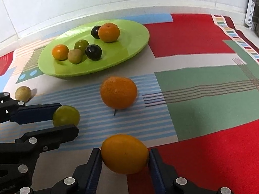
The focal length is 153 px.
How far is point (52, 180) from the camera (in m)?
0.132
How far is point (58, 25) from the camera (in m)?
0.327
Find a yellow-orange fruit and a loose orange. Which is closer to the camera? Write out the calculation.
Yellow-orange fruit: pixel (124, 154), depth: about 10.3 cm
Loose orange: pixel (119, 92), depth: about 15.3 cm
Depths: 10.3 < 15.3
Closer to the camera: yellow-orange fruit
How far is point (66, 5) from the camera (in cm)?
29.8
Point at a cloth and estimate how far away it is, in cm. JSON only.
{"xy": [209, 94], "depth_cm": 17.6}
